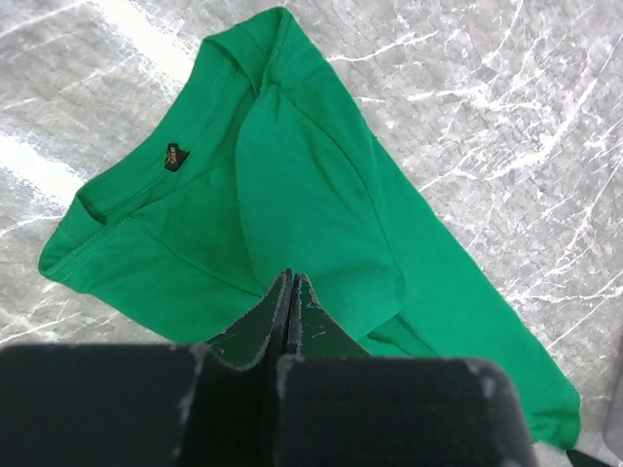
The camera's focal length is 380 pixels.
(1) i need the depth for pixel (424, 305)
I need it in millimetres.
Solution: 377 mm.
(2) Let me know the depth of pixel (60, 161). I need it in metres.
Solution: 0.242 m.
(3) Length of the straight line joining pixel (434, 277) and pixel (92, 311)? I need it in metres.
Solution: 0.297 m.
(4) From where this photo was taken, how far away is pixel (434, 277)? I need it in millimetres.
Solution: 373 mm.
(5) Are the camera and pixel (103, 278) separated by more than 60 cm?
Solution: No.
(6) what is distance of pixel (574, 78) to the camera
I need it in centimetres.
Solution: 37.8 cm.
